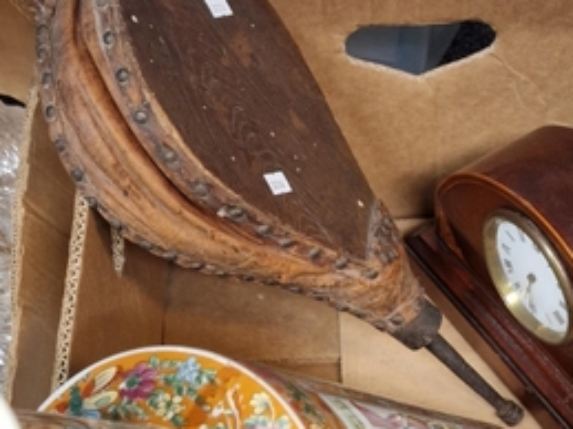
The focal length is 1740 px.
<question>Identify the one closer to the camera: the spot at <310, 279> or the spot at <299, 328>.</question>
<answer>The spot at <310, 279>.</answer>
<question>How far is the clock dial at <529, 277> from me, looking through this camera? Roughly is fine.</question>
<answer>The depth is 923 millimeters.</answer>
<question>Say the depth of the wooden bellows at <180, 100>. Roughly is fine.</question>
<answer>I'd say 813 millimeters.</answer>
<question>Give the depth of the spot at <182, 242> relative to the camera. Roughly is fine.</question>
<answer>833 millimeters, roughly.</answer>
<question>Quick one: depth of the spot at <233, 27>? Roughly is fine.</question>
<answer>Estimated at 881 millimeters.</answer>
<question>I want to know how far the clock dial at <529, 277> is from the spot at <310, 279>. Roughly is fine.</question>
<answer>My estimate is 132 millimeters.</answer>
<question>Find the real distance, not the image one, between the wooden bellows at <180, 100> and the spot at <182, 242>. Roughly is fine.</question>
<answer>My estimate is 68 millimeters.</answer>
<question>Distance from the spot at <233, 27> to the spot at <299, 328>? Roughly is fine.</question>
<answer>It comes to 229 millimeters.</answer>
